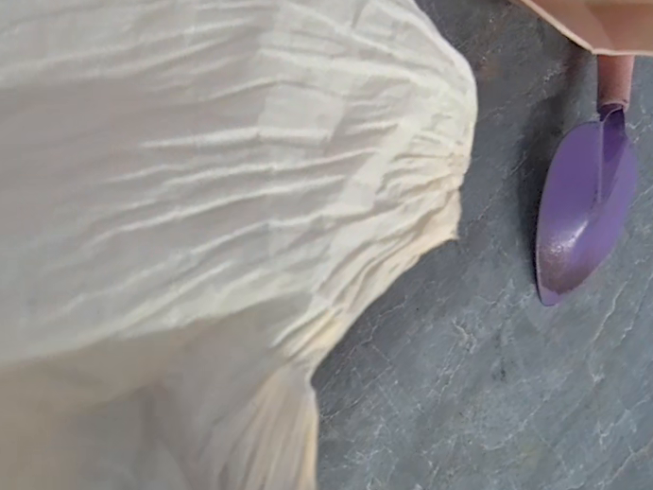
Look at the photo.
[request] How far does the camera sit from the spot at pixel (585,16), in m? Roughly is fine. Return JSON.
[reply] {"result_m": 0.36}
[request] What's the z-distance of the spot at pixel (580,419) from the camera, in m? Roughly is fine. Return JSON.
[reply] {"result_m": 0.41}
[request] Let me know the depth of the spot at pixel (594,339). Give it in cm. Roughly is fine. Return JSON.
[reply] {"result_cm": 42}
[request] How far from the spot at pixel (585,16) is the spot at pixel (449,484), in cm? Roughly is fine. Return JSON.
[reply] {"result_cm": 24}
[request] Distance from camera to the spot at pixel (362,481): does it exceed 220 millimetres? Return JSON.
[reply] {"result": true}
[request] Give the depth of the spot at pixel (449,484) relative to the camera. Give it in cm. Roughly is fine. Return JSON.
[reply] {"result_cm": 35}
